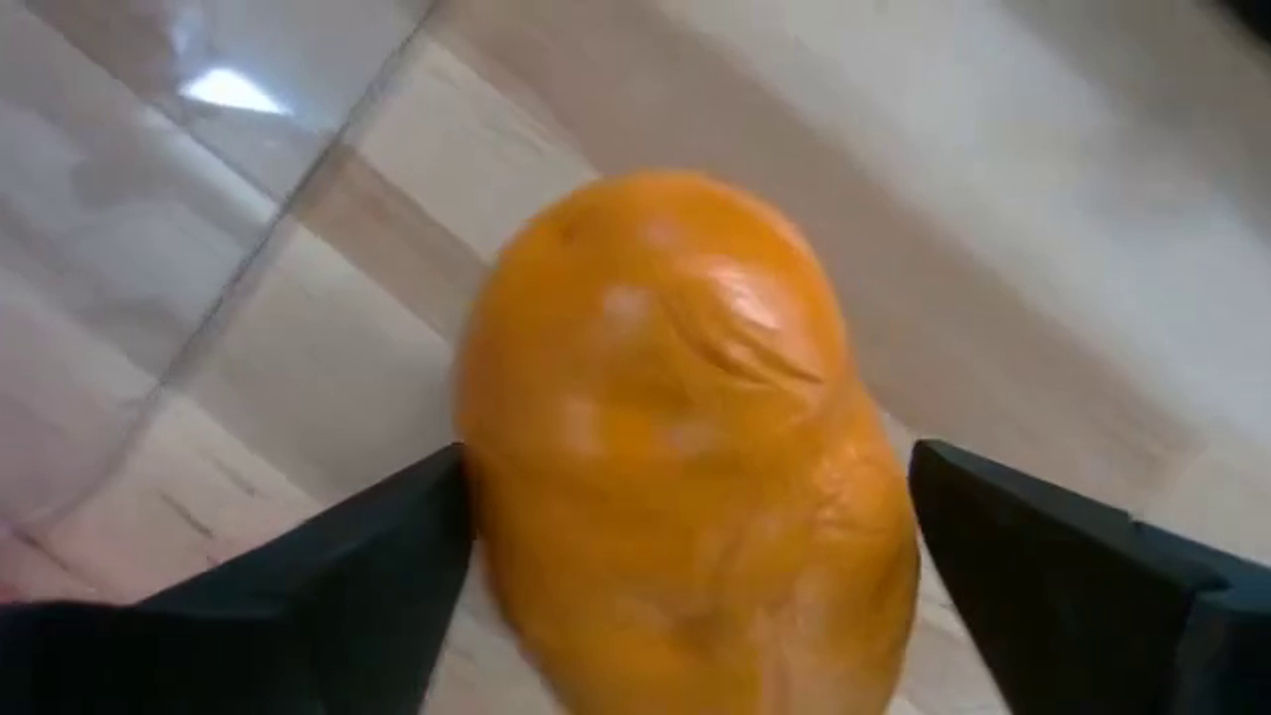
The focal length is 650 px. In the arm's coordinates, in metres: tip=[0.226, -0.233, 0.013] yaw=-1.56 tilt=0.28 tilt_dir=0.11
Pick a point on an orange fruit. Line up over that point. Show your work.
Orange fruit: pixel (696, 515)
Spot straight below the gripper: (710, 471)
Offset right in the image ≈ -0.003 m
Offset up in the image ≈ 0.001 m
Image right, in the arm's axes = (cos(yaw), sin(yaw)) = (cos(-1.56), sin(-1.56)) = (0.011, -1.000)
Image up, in the arm's axes = (-sin(yaw), cos(yaw)) = (1.000, 0.011)
Move = offset right × image right + offset up × image up = -0.003 × (0.011, -1.000) + 0.001 × (1.000, 0.011) = (0.001, 0.003) m
Target = tip + move = (0.226, -0.233) + (0.001, 0.003) = (0.227, -0.230) m
Length of the move = √(0.001² + 0.003²) = 0.003 m
Lined up already (within 0.02 m)? 0.003 < 0.02, so yes
